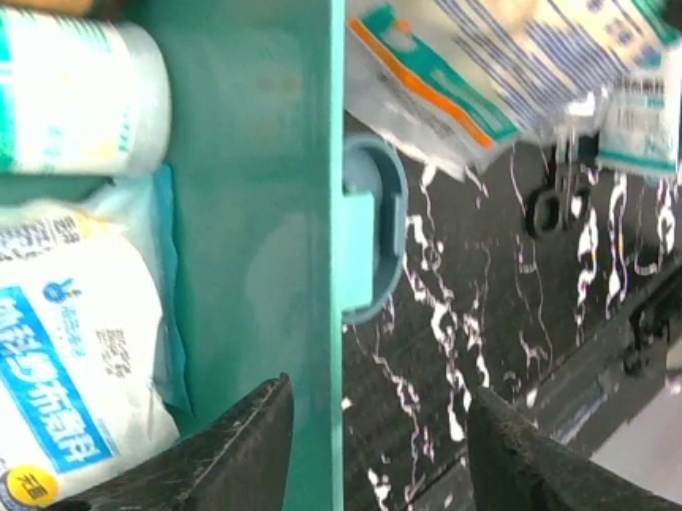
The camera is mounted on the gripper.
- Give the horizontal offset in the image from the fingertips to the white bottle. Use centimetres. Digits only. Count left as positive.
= 9.5
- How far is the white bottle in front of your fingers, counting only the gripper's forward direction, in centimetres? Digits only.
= 6.0
